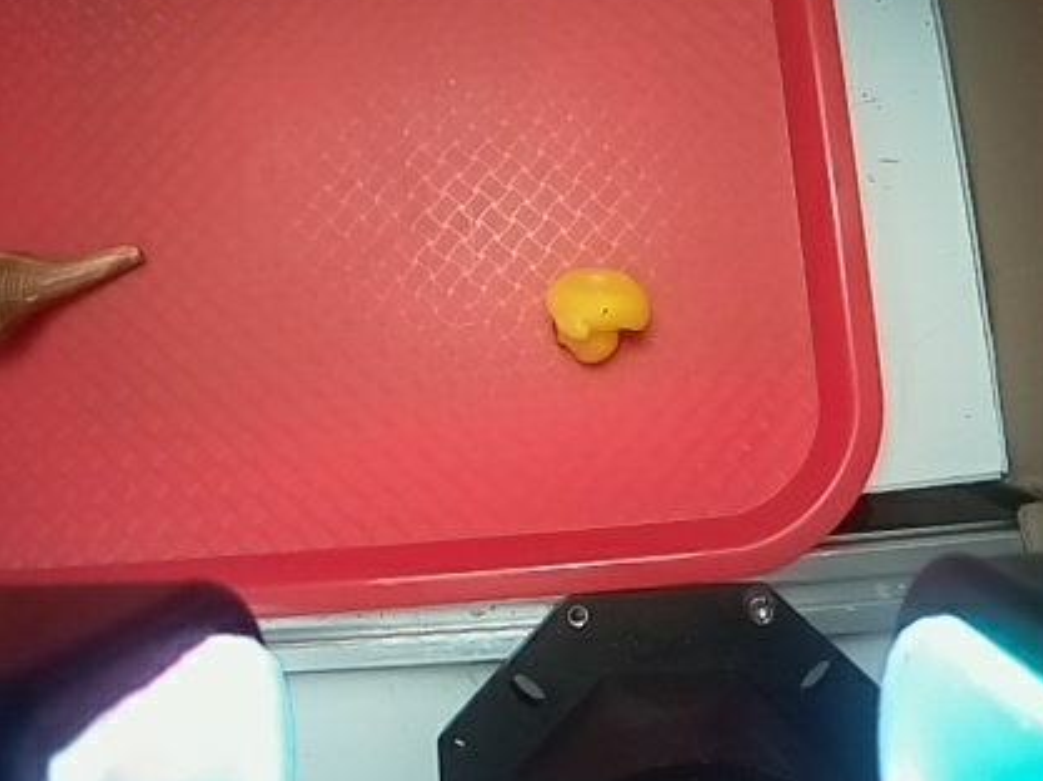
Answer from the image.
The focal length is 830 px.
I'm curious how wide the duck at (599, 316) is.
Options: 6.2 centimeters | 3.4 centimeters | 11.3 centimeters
3.4 centimeters
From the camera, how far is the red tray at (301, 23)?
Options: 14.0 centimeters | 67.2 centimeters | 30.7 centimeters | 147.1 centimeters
30.7 centimeters
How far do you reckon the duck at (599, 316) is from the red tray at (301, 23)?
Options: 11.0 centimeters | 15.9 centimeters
15.9 centimeters
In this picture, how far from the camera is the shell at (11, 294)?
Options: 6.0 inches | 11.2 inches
11.2 inches
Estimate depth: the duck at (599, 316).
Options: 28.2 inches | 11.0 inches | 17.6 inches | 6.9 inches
11.0 inches
